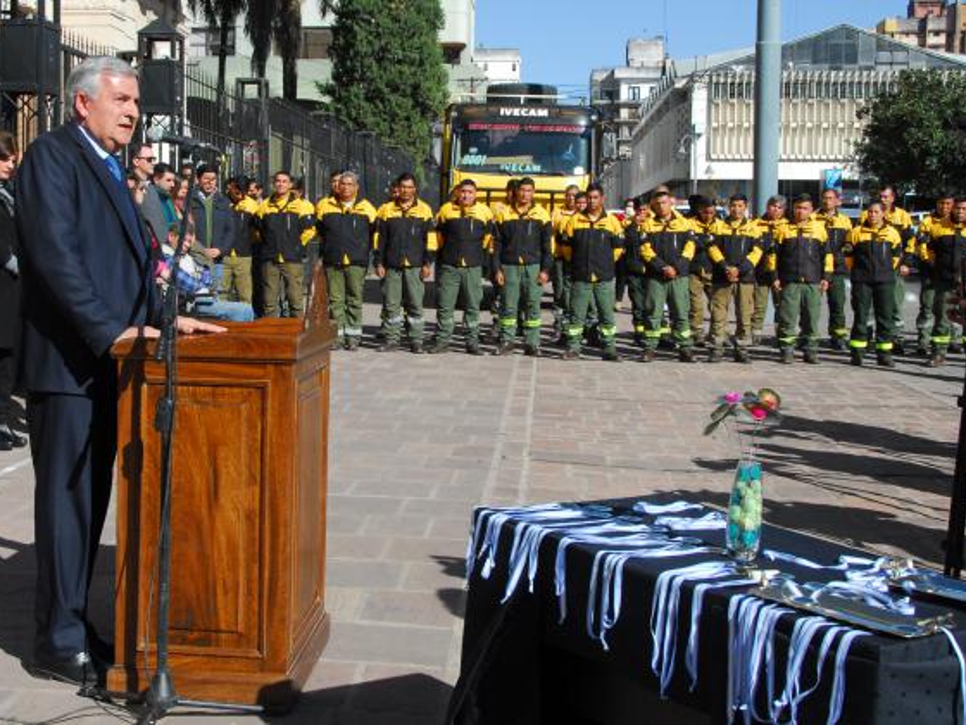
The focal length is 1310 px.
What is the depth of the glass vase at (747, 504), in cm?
308.4
